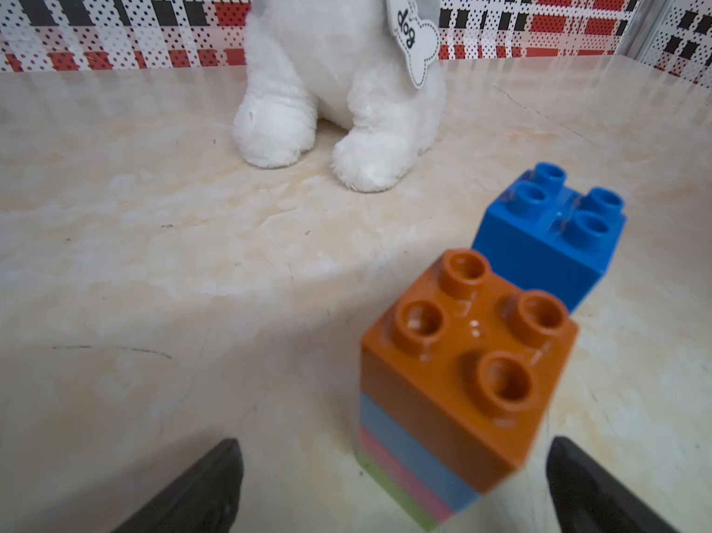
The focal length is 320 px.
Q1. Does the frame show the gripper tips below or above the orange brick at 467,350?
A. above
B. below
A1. B. below

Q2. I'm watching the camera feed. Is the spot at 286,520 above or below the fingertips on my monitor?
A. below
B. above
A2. A. below

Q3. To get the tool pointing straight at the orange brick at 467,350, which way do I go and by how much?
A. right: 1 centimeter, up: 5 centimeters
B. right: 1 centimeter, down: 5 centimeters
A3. A. right: 1 centimeter, up: 5 centimeters

